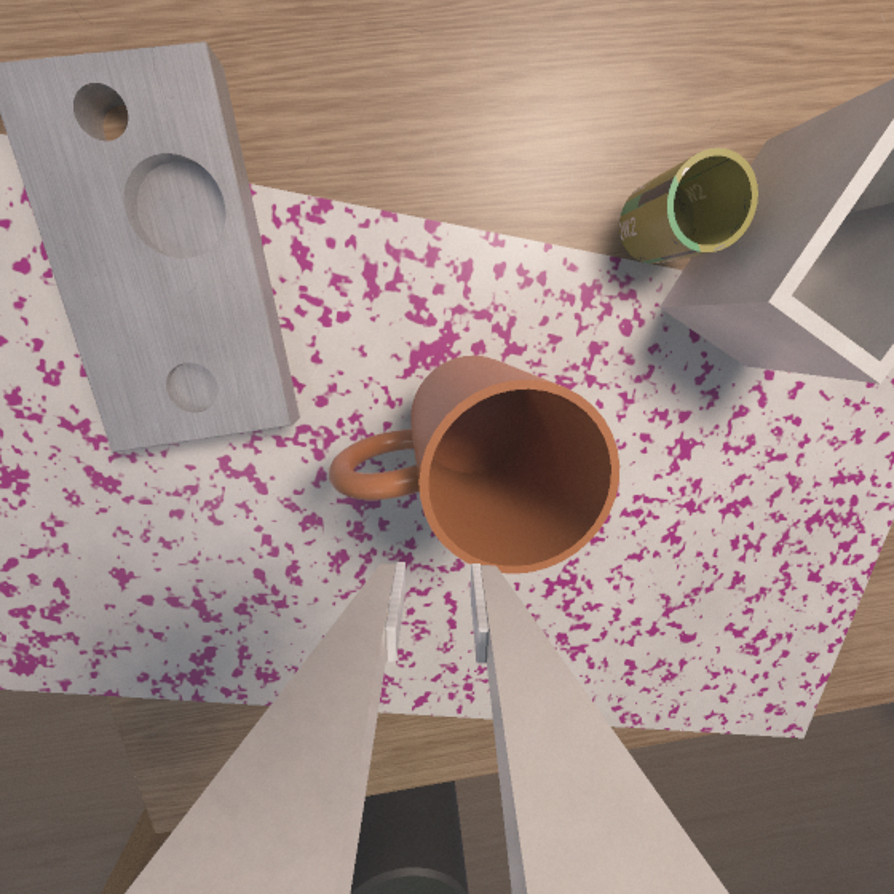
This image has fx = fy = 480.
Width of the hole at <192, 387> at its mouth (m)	0.024 metres
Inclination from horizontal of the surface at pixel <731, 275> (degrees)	90 deg
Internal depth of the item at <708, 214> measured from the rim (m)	0.042 metres
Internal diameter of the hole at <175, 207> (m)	0.042 metres
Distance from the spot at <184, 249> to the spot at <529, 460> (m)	0.192 metres
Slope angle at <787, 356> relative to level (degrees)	90 deg
